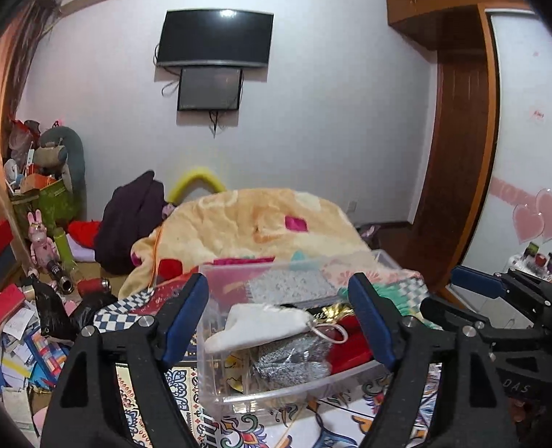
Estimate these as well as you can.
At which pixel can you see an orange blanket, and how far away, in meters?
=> 250,230, 0.738 metres
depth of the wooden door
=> About 1.498 metres.
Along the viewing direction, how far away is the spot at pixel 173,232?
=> I'd estimate 0.673 metres.
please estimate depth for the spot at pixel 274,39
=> I'd estimate 1.149 metres.
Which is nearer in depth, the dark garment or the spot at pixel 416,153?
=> That's the dark garment.
